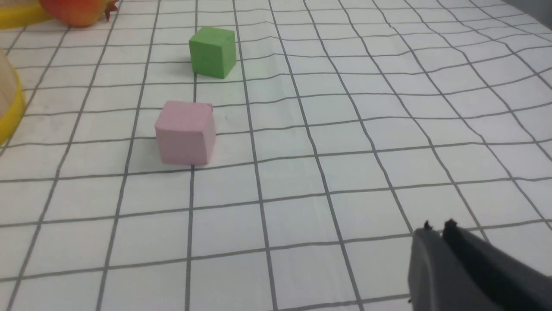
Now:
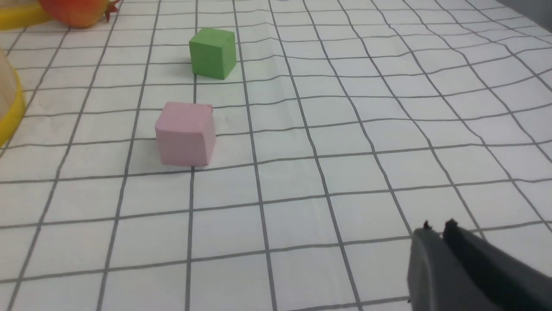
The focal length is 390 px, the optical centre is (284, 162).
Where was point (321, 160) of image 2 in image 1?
[321, 158]
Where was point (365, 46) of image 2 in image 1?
[365, 44]
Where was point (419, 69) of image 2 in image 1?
[420, 68]
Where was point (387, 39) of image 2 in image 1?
[387, 38]
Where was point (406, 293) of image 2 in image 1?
[407, 292]
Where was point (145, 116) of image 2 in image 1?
[145, 115]
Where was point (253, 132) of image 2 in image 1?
[253, 131]
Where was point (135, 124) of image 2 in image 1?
[135, 123]
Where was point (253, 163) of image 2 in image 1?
[253, 162]
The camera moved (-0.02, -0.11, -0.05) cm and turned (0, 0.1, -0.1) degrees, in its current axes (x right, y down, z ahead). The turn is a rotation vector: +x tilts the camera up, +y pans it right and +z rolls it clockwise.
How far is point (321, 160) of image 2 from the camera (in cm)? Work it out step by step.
Same point in image 1: (321, 158)
Lens distortion: small
Without the rotation = (321, 158) rotated by (0, -0.1, 0.1) degrees = (320, 158)
Disparity in y = 158 - 160 = -2 px, too small to triangulate
Depth by eye ≈ 30.5 cm
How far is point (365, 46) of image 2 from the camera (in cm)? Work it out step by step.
Same point in image 1: (365, 44)
Lens distortion: small
Without the rotation = (365, 44) rotated by (0, -0.1, 0.1) degrees = (364, 44)
Disparity in y = 44 - 46 = -2 px, too small to triangulate
Depth by eye ≈ 42.9 cm
